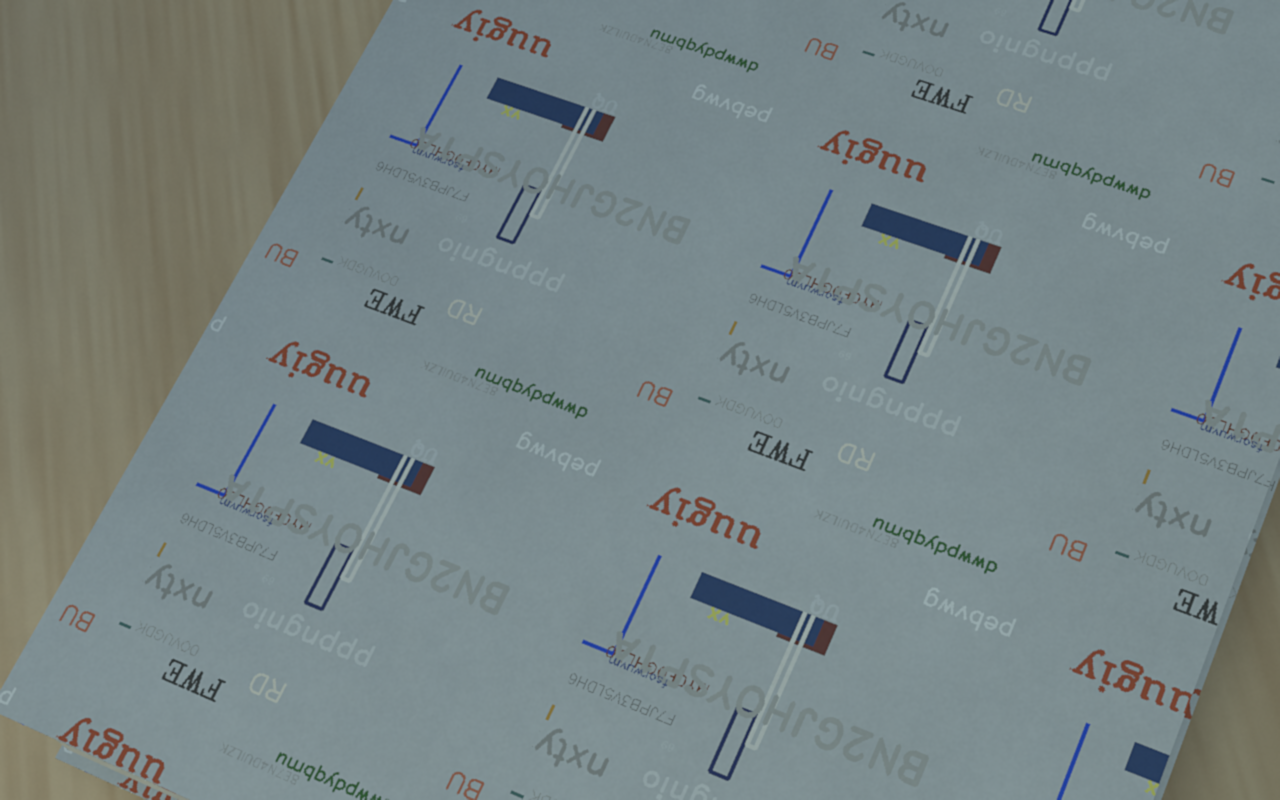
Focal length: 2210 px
Q: What is the depth value of the spot at (1059, 69)?
[1] 1093 millimetres
[2] 359 millimetres
[3] 206 millimetres
[4] 626 millimetres
A: 2
Q: Report the depth value at the spot at (742, 85).
[1] 364 millimetres
[2] 783 millimetres
A: 1
Q: 200 millimetres: is the spot at (926, 405) farther than that from the camera?
[1] No
[2] Yes
A: 2
Q: What is the depth value of the spot at (986, 279)?
[1] 224 millimetres
[2] 345 millimetres
A: 2
Q: distance the spot at (363, 76) and the spot at (723, 467)
[1] 49 millimetres
[2] 186 millimetres
[3] 95 millimetres
A: 3
Q: Looking at this photo, what's the depth of the spot at (723, 467)?
[1] 171 millimetres
[2] 337 millimetres
A: 2
Q: How far off is the spot at (363, 76) from whoever took this picture?
[1] 373 millimetres
[2] 3324 millimetres
[3] 774 millimetres
[4] 1604 millimetres
A: 1
Q: How far is the spot at (241, 679) from the spot at (926, 405)?
[1] 67 millimetres
[2] 112 millimetres
A: 2
